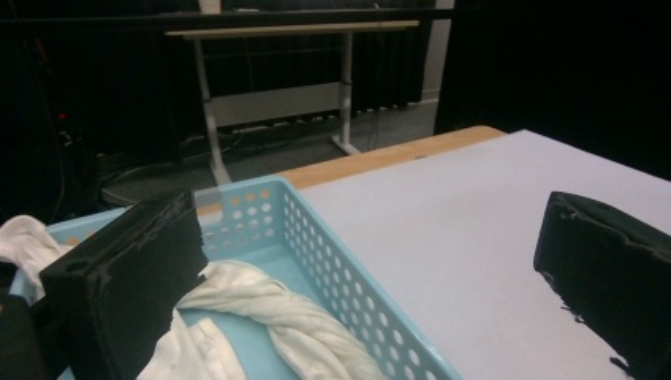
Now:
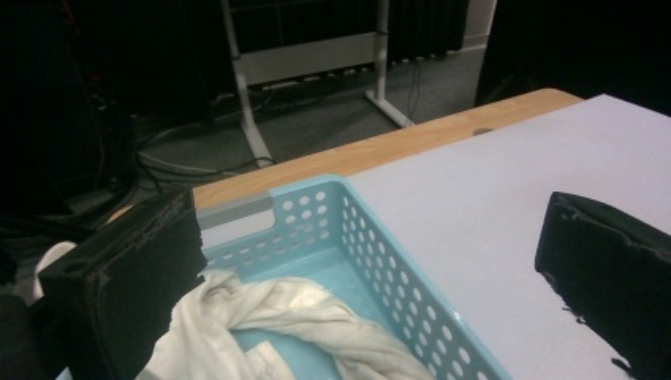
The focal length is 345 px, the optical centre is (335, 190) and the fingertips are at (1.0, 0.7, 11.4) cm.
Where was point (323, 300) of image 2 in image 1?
[262, 281]
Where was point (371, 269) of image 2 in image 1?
[313, 264]
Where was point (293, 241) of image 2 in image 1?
[240, 236]
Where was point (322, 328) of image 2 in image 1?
[257, 302]
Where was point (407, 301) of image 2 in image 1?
[341, 285]
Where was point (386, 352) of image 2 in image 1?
[312, 315]
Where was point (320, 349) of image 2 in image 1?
[256, 321]
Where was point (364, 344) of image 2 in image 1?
[293, 310]
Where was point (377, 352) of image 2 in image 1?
[304, 316]
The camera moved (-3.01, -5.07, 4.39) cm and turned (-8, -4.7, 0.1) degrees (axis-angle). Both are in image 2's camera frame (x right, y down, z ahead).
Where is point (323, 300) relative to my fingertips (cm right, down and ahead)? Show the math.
In image 1: (262, 281)
Lens distortion: small
Without the rotation = (262, 281) rotated by (8, 4.7, -0.1) degrees = (293, 230)
Parallax in y = 230 - 300 = -70 px
Pixels from centre = 230 - 190 = 40 px
Depth = (focal length × move down - pixels from centre × move ahead) / parallax = (345 × (-5.07) - 40 × 4.39) / (-70) = (-1749.15 - 175.6) / (-70) = -1924.75 / (-70) = 27.5 cm
Right of the camera = (x - centre x) × depth / focal length = (323 - 335) × 27.5 / 345 = -1.0 cm
Down from the camera = (y - centre y) × depth / focal length = (300 - 190) × 27.5 / 345 = 8.8 cm
From the fingertips = (right, down, depth) - fingertips = (-1.0, 8.8, 27.5) - (1.0, 0.7, 11.4) = (-2.0, 8.1, 16.1) cm
Is that point where the fingertips would close? no
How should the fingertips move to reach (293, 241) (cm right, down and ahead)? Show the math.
In image 1: (240, 236)
Lens distortion: small
Without the rotation = (240, 236) rotated by (8, 4.7, -0.1) degrees = (271, 187)
Parallax in y = 187 - 241 = -54 px
Pixels from centre = 187 - 190 = -3 px
Depth = (focal length × move down - pixels from centre × move ahead) / parallax = (345 × (-5.07) - (-3) × 4.39) / (-54) = (-1749.15 - (-13.17)) / (-54) = -1735.98 / (-54) = 32.1 cm
Right of the camera = (x - centre x) × depth / focal length = (293 - 335) × 32.1 / 345 = -3.9 cm
Down from the camera = (y - centre y) × depth / focal length = (241 - 190) × 32.1 / 345 = 4.7 cm
From the fingertips = (right, down, depth) - fingertips = (-3.9, 4.7, 32.1) - (1.0, 0.7, 11.4) = (-4.9, 4.0, 20.7) cm
Is that point where the fingertips would close? no
